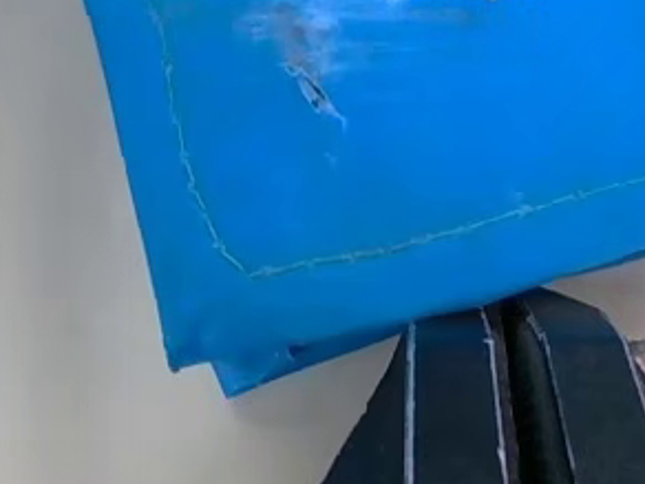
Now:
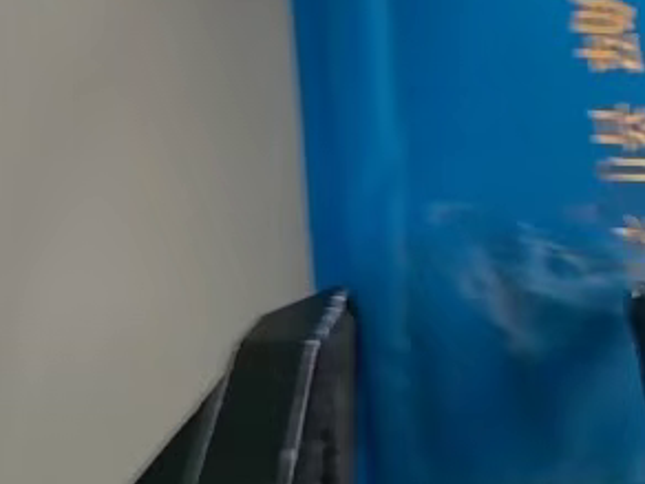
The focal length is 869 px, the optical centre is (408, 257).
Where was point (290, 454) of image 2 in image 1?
on the gripper
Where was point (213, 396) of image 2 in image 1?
on the gripper
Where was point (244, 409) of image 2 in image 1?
on the gripper
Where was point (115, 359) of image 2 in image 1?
out of view
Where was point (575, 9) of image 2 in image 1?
out of view
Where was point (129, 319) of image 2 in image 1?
out of view
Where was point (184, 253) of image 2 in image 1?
out of view
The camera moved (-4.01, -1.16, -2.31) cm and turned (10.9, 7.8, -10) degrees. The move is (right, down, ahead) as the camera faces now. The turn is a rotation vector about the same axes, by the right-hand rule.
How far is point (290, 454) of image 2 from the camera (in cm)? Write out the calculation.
Same point in image 1: it moves with the camera, so can't triangulate
Estimated depth ≈ 6.6 cm
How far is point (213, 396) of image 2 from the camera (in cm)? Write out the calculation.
Same point in image 1: it moves with the camera, so can't triangulate
Estimated depth ≈ 7.2 cm
